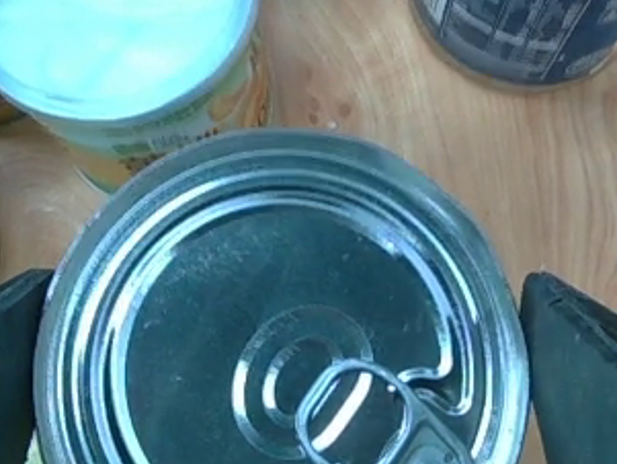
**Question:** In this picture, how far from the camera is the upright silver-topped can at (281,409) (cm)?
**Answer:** Around 12.8 cm

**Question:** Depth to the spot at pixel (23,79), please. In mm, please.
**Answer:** Around 190 mm

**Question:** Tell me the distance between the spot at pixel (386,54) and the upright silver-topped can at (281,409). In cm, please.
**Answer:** Around 18.2 cm

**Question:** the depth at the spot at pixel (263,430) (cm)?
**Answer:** Around 12.8 cm

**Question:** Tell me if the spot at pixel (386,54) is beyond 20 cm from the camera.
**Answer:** Yes

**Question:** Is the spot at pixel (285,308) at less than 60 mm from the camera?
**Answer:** No

